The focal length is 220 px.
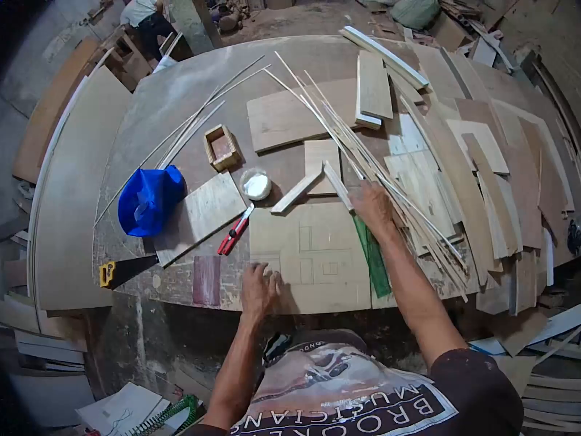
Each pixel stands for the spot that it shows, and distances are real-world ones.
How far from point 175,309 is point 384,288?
1.406 metres

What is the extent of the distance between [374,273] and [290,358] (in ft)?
1.076

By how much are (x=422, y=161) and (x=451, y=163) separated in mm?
102

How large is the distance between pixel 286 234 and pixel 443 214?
46.9cm

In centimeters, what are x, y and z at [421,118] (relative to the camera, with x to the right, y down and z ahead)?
(45.8, -36.2, 64.1)

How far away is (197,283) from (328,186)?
50.3 cm

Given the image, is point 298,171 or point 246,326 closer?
point 246,326

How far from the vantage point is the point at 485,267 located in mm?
506

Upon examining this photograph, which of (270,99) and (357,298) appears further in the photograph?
(270,99)

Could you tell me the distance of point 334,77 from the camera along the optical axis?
0.769m

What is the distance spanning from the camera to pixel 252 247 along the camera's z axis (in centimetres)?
64.1

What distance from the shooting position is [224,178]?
69.5 cm

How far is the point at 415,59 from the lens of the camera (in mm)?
730

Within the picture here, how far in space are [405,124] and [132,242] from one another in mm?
1105

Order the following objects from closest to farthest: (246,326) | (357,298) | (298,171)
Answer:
(246,326)
(357,298)
(298,171)

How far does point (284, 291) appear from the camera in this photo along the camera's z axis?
0.599 metres

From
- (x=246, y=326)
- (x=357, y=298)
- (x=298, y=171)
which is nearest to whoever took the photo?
(x=246, y=326)

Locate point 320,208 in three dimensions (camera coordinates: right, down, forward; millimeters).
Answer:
(86, -28, 630)

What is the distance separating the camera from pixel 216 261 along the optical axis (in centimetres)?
65.3

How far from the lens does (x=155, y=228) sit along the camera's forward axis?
60.2 centimetres

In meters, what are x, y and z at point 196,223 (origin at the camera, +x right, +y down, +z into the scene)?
(-0.303, 0.017, 0.674)

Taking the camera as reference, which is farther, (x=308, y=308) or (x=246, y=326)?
(x=308, y=308)

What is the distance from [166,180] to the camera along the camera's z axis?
638mm
